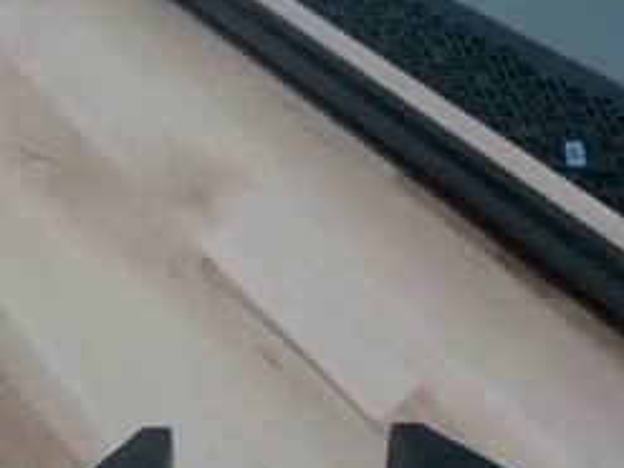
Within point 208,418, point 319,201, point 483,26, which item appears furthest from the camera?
point 483,26

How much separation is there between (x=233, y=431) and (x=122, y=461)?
24.3 cm

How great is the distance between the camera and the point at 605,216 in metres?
0.359

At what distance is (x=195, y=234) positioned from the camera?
15.23 inches

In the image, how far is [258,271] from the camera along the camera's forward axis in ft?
1.216

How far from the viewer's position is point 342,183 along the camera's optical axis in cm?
39.7

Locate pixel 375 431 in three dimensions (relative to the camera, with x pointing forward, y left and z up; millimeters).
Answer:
(322, -24, -77)

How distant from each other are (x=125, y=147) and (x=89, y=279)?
0.266 feet

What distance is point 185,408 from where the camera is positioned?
0.334 m

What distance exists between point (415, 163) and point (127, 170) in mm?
142

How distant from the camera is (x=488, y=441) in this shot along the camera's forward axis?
0.316m

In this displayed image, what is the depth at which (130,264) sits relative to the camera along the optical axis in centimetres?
38.0

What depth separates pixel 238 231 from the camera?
38.5 centimetres

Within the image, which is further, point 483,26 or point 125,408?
point 483,26

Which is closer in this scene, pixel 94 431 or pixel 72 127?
pixel 94 431

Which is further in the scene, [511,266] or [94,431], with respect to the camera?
[511,266]

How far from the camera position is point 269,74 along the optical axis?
1.457 feet

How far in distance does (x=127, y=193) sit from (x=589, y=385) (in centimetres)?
22.7

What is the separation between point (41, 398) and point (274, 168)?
0.156 m

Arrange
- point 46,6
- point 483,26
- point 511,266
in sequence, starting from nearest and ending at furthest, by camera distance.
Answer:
point 511,266 → point 46,6 → point 483,26

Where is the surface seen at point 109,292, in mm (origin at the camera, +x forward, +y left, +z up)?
(372, 94, -27)

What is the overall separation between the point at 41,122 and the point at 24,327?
13.0 centimetres

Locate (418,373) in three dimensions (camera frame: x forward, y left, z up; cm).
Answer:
(33.5, -4.2, -5.6)
